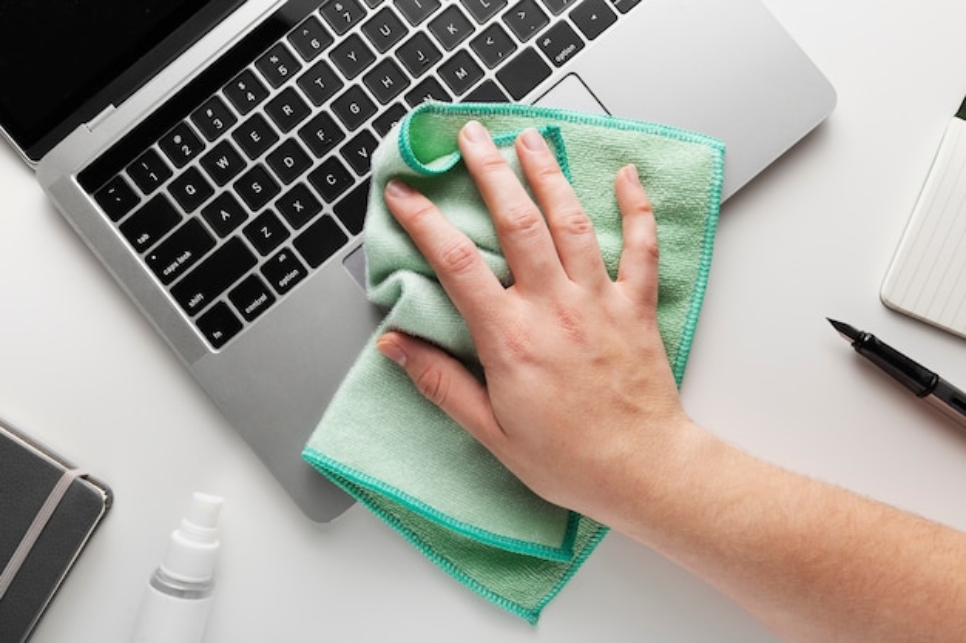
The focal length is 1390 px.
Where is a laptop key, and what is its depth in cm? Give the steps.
Position in the image: (213, 276)
Opposite edges: (179, 304), (247, 247)
Size in the image = √((247 - 179)² + (304 - 247)²) = 89 px
True size ≈ 4.1 cm
Depth = focal length × true size / size in the image = 1390 × 4.1 / 89 = 64.0 cm
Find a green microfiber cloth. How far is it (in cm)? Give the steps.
Position in the image: (405, 284)
Opposite edges: (418, 548), (585, 117)
Size in the image = √((585 - 418)² + (548 - 117)²) = 462 px
True size ≈ 21.1 cm
Depth = focal length × true size / size in the image = 1390 × 21.1 / 462 = 63.5 cm
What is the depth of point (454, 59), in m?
0.647
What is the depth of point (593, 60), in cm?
64.6
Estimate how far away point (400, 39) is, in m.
0.646
